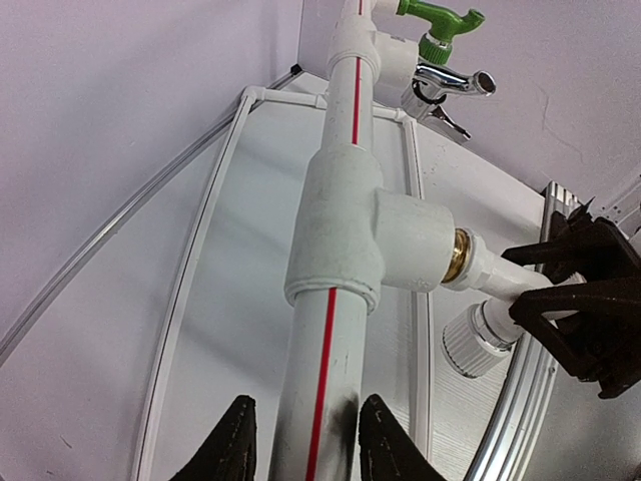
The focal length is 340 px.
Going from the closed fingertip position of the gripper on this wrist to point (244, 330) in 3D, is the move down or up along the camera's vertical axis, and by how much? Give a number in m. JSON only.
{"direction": "down", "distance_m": 0.090}

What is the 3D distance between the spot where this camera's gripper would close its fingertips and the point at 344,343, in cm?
2.2

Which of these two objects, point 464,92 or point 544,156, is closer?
point 464,92

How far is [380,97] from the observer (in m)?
0.818

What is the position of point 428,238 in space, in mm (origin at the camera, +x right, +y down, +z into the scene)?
(43, 2, 122)

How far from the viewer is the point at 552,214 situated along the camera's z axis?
662 mm

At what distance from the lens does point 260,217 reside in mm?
596

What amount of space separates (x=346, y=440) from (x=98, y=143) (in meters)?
0.569

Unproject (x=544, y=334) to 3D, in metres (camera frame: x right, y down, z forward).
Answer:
(0.118, 0.050, 0.141)

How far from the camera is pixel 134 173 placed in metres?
0.586

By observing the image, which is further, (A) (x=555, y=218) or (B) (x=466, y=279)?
(A) (x=555, y=218)

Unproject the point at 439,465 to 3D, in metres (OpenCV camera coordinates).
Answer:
(0.187, 0.338, 0.400)

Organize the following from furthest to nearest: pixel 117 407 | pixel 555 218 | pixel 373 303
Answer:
1. pixel 555 218
2. pixel 117 407
3. pixel 373 303

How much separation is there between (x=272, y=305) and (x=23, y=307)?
458 mm

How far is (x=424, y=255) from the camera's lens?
0.122 metres

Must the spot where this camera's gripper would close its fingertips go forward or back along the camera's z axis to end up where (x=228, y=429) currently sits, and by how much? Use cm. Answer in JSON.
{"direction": "back", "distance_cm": 2.1}

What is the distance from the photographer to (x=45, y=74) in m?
0.324

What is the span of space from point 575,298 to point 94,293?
61.2 centimetres

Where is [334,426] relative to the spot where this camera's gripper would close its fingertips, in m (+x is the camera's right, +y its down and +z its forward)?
(0.006, 0.003, -0.006)

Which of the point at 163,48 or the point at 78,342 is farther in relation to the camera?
the point at 163,48

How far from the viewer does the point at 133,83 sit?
1.556 feet

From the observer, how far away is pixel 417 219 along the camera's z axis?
12.3 cm

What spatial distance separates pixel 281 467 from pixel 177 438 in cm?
41.4

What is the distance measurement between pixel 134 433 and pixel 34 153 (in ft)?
1.392

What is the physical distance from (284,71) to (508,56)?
1.897 feet

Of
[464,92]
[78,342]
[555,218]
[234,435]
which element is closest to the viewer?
[234,435]

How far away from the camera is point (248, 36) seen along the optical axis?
2.159ft
